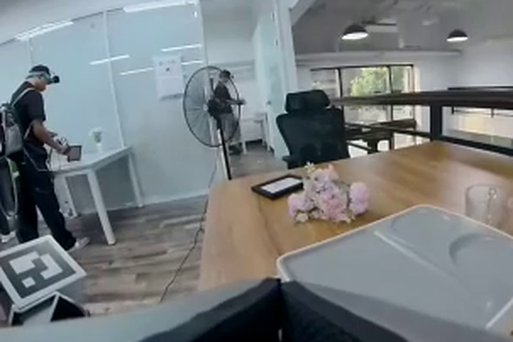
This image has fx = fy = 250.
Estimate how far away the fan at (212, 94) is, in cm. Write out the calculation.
Physical size: about 87.6 cm
Opposite edges: (206, 144), (216, 67)
Size in the image = sqrt((216 - 206)^2 + (144 - 67)^2) = 78 px
Distance from the camera = focal length * physical size / size in the image = 250 * 87.6 / 78 = 280.8 cm
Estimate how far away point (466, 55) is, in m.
5.311
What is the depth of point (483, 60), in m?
4.912
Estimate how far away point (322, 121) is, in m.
1.888
